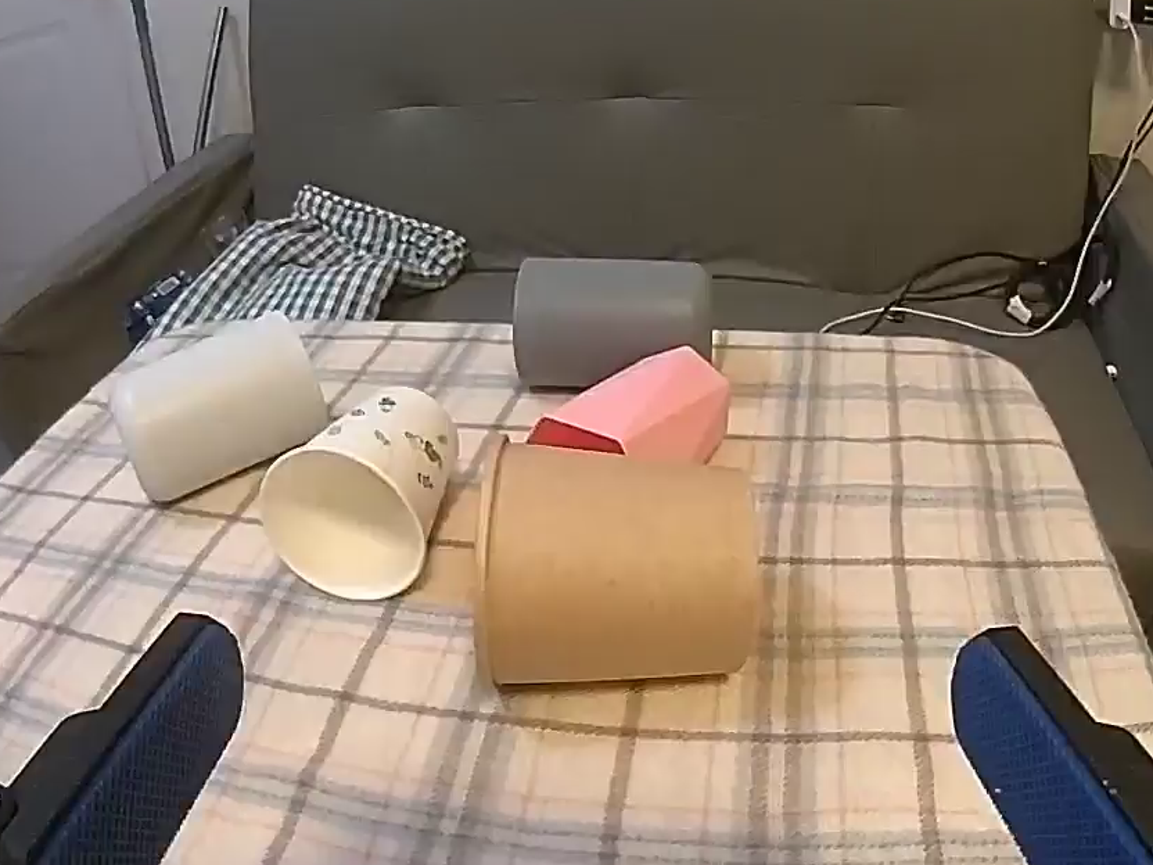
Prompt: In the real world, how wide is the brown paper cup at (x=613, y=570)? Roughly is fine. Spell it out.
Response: nine centimetres

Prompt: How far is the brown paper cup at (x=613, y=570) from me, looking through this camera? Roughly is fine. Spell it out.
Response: twenty-five centimetres

